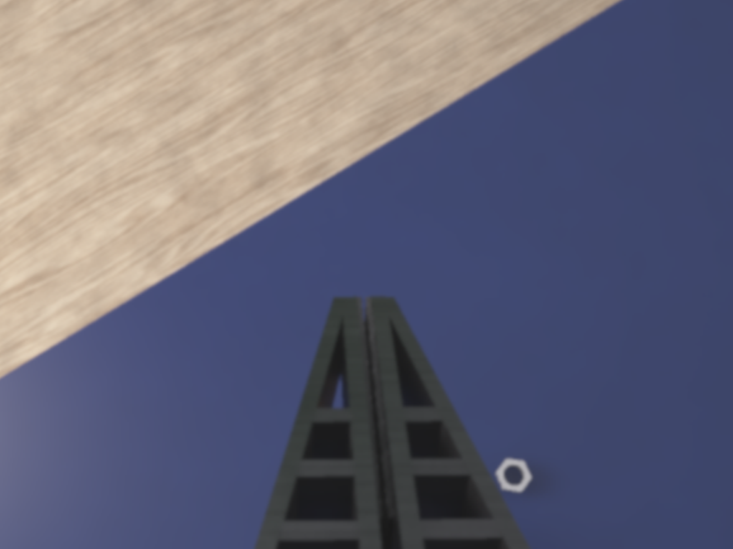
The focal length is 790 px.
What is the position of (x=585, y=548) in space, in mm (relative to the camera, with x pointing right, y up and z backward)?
(91, -115, -343)

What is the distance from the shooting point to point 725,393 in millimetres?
359

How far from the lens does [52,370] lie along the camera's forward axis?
0.392m

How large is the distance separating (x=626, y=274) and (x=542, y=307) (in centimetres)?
4.3

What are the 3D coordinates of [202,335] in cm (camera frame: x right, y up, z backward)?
(-8.2, -3.0, -39.1)

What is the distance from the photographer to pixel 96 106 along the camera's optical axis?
128.1 cm

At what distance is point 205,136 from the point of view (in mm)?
1240

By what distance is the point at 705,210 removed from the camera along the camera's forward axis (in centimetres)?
38.8

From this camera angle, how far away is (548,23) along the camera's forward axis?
1247mm

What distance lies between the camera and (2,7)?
54.14 inches

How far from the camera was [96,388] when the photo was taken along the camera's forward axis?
1.268 ft
